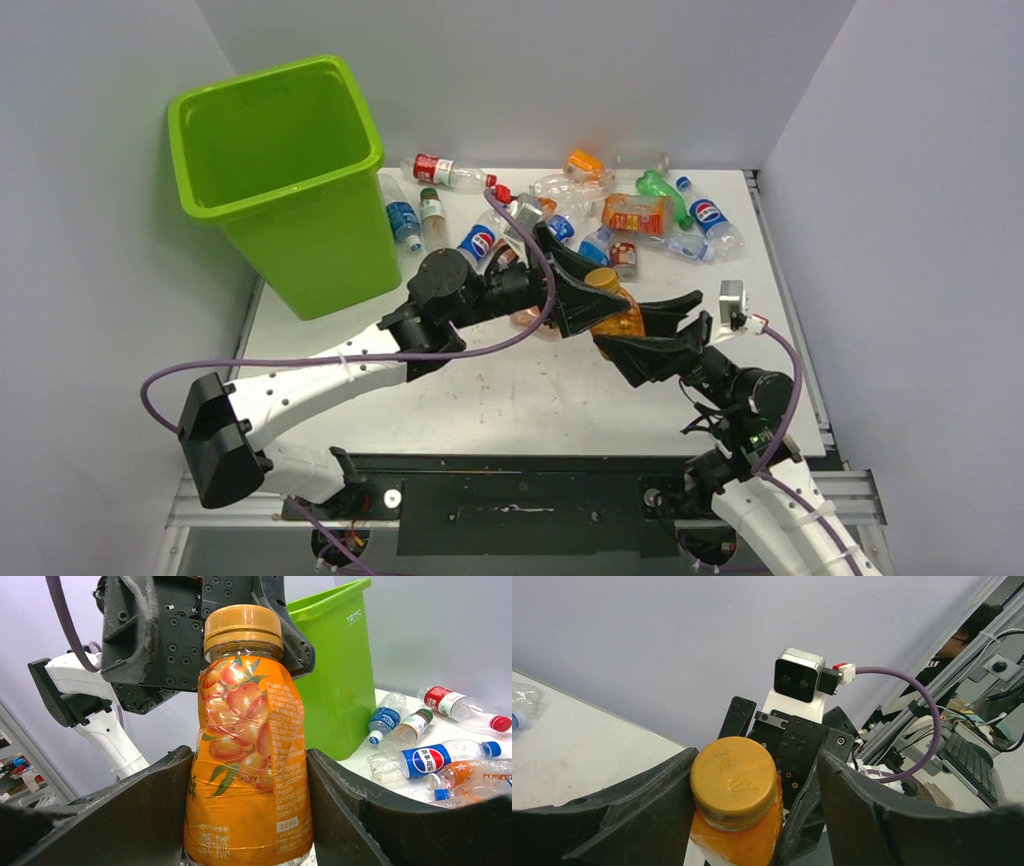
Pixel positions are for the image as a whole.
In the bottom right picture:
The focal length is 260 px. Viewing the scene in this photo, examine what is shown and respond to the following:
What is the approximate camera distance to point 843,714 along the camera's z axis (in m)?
0.305

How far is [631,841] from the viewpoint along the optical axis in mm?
71

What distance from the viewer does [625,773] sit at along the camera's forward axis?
549mm

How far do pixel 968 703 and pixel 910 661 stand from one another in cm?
17.3

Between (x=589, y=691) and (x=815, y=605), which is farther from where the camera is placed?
(x=589, y=691)

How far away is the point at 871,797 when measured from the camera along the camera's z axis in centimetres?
7.8

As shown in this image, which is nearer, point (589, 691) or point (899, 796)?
point (899, 796)

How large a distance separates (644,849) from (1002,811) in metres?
0.086

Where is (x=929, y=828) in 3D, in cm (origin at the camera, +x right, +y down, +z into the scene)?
(2.7, 1.7, 4.3)

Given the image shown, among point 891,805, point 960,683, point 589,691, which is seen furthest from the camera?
point 589,691

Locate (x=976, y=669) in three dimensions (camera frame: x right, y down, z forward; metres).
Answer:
(0.464, -0.120, 0.570)

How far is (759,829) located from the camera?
0.128 meters

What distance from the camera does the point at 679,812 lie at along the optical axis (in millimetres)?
107

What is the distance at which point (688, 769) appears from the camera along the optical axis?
0.391 ft

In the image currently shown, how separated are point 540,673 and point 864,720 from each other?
881 mm

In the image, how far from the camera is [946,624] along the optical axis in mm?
644

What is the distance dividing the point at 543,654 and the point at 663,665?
0.287 metres
